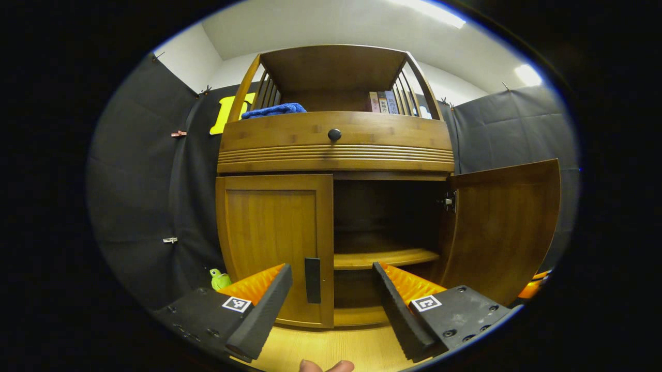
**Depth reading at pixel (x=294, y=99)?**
The depth is 73.6 cm.

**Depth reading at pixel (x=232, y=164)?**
The depth is 32.7 cm.

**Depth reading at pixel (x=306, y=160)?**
The depth is 32.2 cm.

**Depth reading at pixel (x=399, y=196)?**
The depth is 64.4 cm.

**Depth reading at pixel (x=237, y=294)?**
The depth is 7.5 cm.

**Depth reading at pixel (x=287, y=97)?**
The depth is 73.3 cm.

